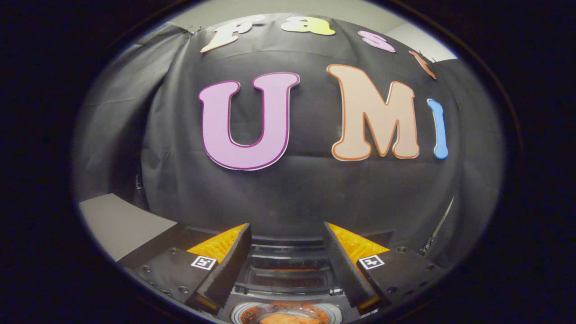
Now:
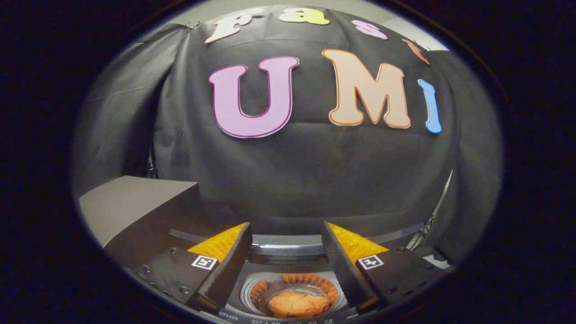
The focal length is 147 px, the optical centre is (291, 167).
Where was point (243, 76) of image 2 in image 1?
[235, 94]
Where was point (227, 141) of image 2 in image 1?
[215, 171]
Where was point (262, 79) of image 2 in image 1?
[255, 100]
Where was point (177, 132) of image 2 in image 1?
[165, 154]
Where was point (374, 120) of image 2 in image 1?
[382, 153]
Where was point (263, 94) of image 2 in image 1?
[257, 118]
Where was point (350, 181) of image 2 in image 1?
[351, 218]
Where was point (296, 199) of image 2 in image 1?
[291, 236]
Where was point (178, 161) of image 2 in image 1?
[165, 185]
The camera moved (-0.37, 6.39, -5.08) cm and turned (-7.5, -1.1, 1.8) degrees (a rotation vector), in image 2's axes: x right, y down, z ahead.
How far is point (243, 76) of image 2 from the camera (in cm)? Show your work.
In image 1: (235, 94)
Lens distortion: too large to triangulate
Depth by eye ≈ 35.4 cm
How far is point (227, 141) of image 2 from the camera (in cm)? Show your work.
In image 1: (215, 171)
Lens distortion: too large to triangulate
Depth by eye ≈ 44.0 cm
